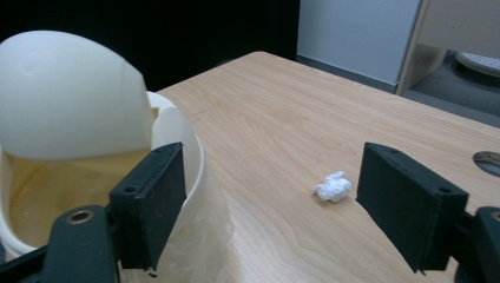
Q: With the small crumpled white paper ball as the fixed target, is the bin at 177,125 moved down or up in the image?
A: down
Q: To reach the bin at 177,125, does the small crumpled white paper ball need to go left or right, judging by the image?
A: left
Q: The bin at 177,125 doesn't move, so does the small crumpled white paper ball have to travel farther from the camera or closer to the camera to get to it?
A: closer
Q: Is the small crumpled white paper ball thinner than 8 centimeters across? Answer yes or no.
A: yes
